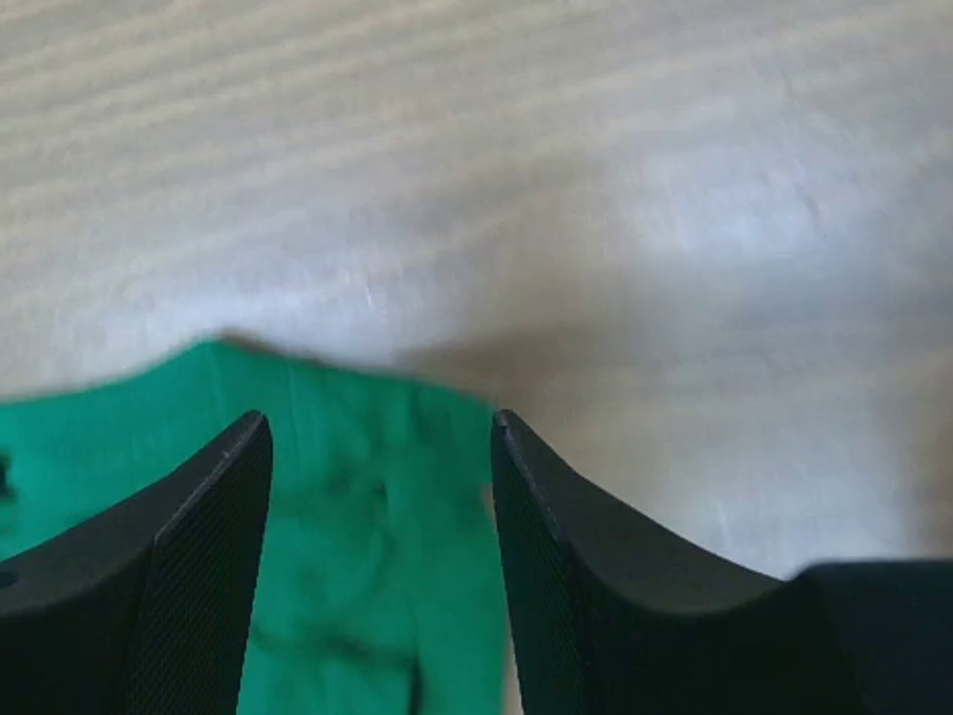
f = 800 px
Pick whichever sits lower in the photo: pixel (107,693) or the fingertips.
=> pixel (107,693)
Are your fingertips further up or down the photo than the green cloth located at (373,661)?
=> up
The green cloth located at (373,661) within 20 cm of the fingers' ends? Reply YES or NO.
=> YES
